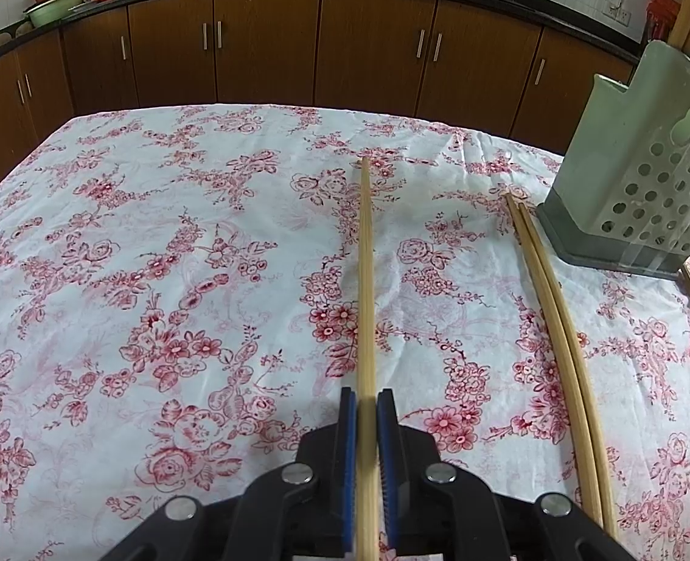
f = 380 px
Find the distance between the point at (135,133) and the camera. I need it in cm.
27.3 cm.

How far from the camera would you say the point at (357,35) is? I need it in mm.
The point at (357,35) sits about 1098 mm away.

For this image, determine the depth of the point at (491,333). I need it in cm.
I'd say 15.8 cm.

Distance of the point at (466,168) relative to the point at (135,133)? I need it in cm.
27.7 cm or so.

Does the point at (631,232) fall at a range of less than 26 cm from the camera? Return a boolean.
True

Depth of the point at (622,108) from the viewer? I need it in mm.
Estimated at 138 mm.

